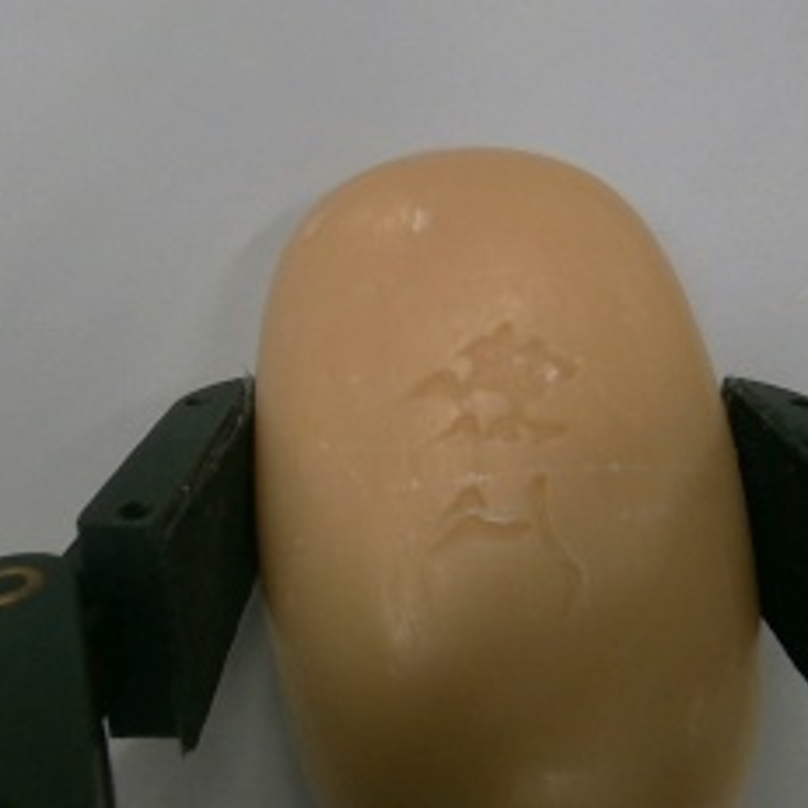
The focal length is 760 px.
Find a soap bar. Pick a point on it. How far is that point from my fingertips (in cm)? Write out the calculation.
Where the fingertips would meet: at (474, 439), depth ≈ 11.4 cm
Soap bar: at (508, 568), depth ≈ 7.3 cm
Forward = object depth - fingertip depth = 7.3 - 11.4 = -4.1 cm
Right of the fingertips ≈ 0.0 cm
Down from the fingertips ≈ 1.0 cm
Straight-line distance = √(forward² + right² + down²) = √((-4.1)² + 0.0² + 1.0²) = 4.2 cm
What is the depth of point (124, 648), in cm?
6.8
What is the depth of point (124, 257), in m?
0.118
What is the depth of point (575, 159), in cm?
12.3
